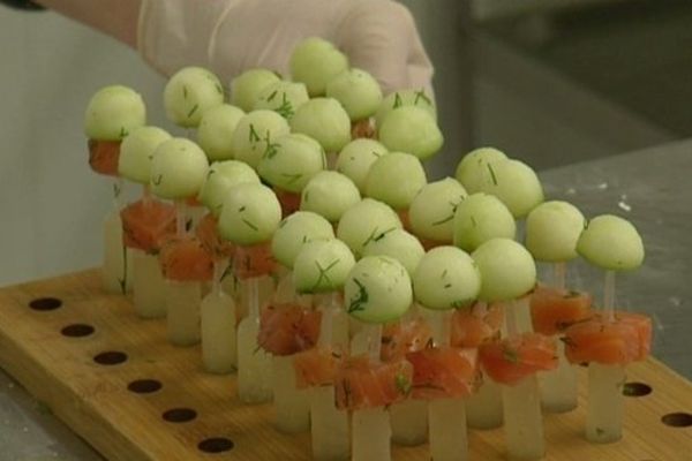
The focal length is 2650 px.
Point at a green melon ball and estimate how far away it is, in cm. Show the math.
Pixel: (611, 243)
Endpoints: (581, 233), (642, 255)
Size in pixels = √((642 − 581)² + (255 − 233)²) = 65 px
True size ≈ 2.4 cm
Depth = focal length × true size / size in pixels = 2650 × 2.4 / 65 = 97.8 cm
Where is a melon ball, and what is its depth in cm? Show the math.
Pixel: (377, 289)
Endpoints: (350, 314), (404, 267)
Size in pixels = √((404 − 350)² + (314 − 267)²) = 72 px
True size ≈ 2.5 cm
Depth = focal length × true size / size in pixels = 2650 × 2.5 / 72 = 92.0 cm
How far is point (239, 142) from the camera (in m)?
1.039
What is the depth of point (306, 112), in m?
1.039
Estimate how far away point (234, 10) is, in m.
1.276
